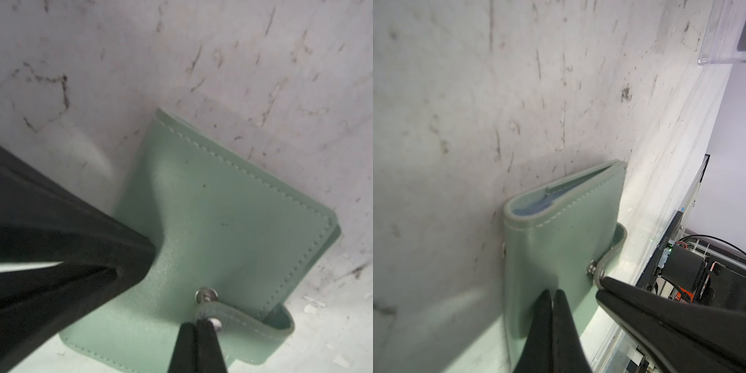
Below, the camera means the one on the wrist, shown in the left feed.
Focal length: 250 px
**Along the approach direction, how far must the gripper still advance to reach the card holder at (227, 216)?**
1.3 cm.

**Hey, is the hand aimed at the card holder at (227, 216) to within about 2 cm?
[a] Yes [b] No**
[b]

